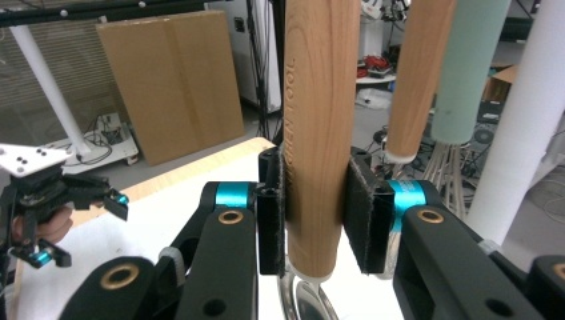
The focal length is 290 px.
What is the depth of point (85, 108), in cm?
230.6
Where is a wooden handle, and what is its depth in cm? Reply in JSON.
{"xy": [323, 20], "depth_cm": 7.6}
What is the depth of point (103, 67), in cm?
226.6
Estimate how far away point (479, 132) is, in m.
1.46
